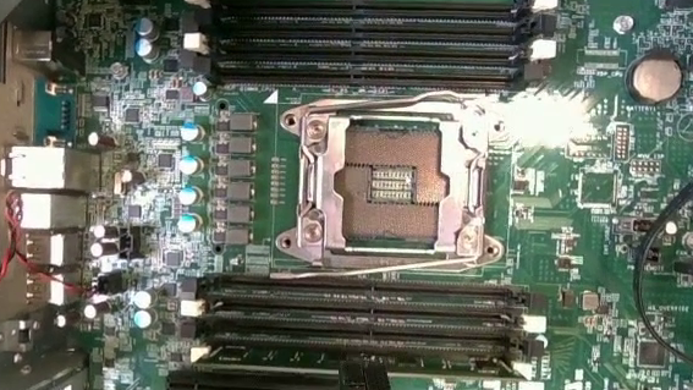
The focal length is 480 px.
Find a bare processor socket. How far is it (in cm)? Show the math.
Pixel: (392, 192)
Endpoints: (300, 182), (486, 177)
Span in pixels = sqrt((486 - 300)^2 + (182 - 177)^2) = 186 px
Actual span ≈ 8.2 cm
Distance from the camera = focal length * actual span / span in pixels = 480 * 8.2 / 186 = 21.2 cm
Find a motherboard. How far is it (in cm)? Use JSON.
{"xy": [572, 185], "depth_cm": 21.4}
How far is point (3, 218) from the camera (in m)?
0.199
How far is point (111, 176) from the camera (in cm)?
22.7
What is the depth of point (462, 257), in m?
0.215
